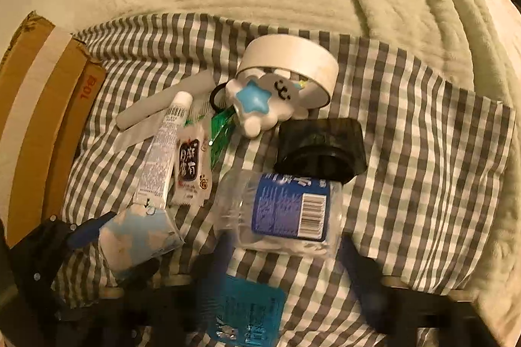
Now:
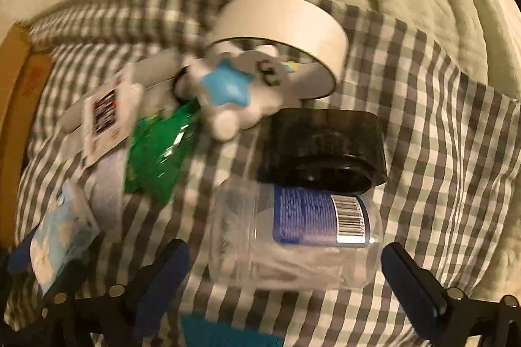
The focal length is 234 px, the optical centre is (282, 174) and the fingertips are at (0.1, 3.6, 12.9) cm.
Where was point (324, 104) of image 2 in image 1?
[326, 112]
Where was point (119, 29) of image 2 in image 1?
[164, 51]
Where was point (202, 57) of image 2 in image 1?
[234, 78]
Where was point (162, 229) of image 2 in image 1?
[200, 204]
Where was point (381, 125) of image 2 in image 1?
[370, 127]
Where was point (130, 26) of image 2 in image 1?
[174, 49]
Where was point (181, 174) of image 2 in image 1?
[217, 163]
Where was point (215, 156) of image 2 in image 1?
[243, 150]
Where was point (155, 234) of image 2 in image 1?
[193, 208]
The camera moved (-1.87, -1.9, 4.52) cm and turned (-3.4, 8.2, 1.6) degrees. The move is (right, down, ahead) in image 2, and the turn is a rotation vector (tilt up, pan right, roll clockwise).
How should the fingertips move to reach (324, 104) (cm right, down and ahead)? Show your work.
Same point in image 1: (326, 112)
Lens distortion: small
Without the rotation = (326, 112) rotated by (3.4, -8.2, -1.6) degrees = (291, 97)
Parallax in x = 291 - 324 = -33 px
Pixels from centre = 291 - 282 = 9 px
Depth = (focal length * move right - pixels from centre * move ahead) / parallax = (234 * (-1.87) - 9 * 4.52) / (-33) = (-437.58 - 40.68) / (-33) = -478.26 / (-33) = 14.5 cm
Right of the camera ≈ 2.8 cm
Down from the camera ≈ -4.5 cm
From the fingertips = (right, down, depth) - fingertips = (2.8, -4.5, 14.5) - (0.1, 3.6, 12.9) = (2.7, -8.1, 1.6) cm
Between the fingers? no
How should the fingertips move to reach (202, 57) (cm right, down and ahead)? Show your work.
Same point in image 1: (234, 78)
Lens distortion: too large to triangulate
Depth ≈ 15.1 cm
Right of the camera ≈ -5.9 cm
Down from the camera ≈ -8.7 cm
From the fingertips = (right, down, depth) - fingertips = (-5.9, -8.7, 15.1) - (0.1, 3.6, 12.9) = (-6.0, -12.3, 2.2) cm
Between the fingers? no
